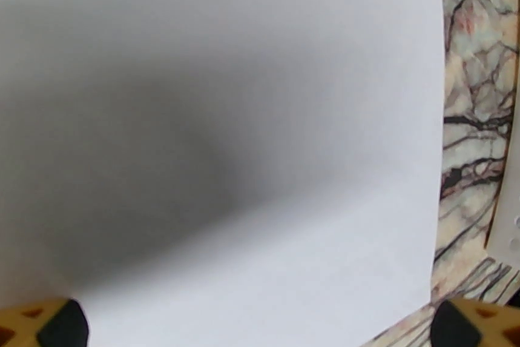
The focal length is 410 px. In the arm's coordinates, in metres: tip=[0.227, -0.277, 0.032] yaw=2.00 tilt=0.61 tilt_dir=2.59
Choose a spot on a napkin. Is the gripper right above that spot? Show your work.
Napkin: pixel (181, 13)
Spot straight below the gripper: (196, 273)
Offset right in the image ≈ -0.003 m
Offset up in the image ≈ 0.072 m
Image right, in the arm's axes = (cos(yaw), sin(yaw)) = (cos(2.00), sin(2.00)) = (-0.416, 0.909)
Image up, in the arm's axes = (-sin(yaw), cos(yaw)) = (-0.909, -0.416)
Move = offset right * image right + offset up * image up = -0.003 * (-0.416, 0.909) + 0.072 * (-0.909, -0.416) = (-0.064, -0.033) m
Target = tip + move = (0.227, -0.277) + (-0.064, -0.033) = (0.163, -0.310) m
Length of the move = sqrt((-0.064)^2 + (-0.033)^2) = 0.072 m
Lined up (within 0.02 m)? 0.072 >= 0.02, so no
